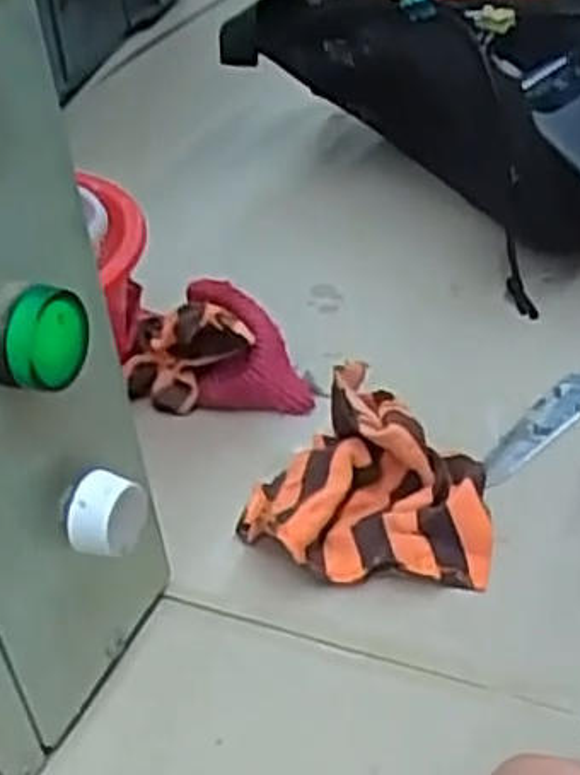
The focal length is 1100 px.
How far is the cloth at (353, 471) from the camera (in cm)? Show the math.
Edge pixels: (236, 524), (492, 524)
Physical span ≈ 10.4 cm
Span in the image = 492 − 236 = 256 px
Depth = focal length × physical span / span in the image = 1100 × 10.4 / 256 = 44.7 cm
